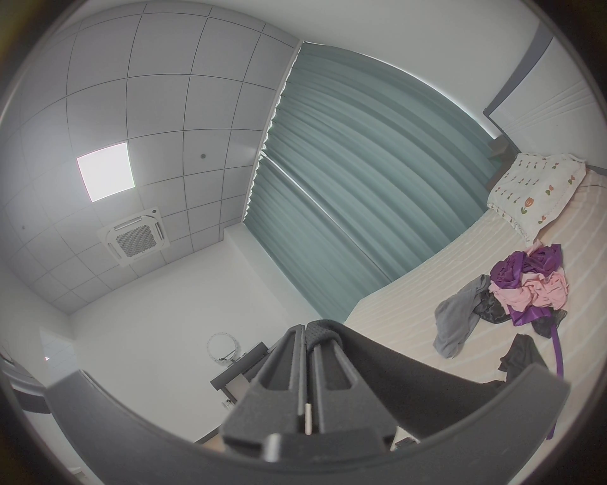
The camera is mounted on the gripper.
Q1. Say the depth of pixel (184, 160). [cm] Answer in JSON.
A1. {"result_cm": 158.4}

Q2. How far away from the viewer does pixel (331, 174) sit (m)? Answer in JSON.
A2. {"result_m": 1.767}

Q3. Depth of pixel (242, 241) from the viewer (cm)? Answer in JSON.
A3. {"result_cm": 321.8}

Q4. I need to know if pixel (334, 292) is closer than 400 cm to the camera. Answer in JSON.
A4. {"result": true}

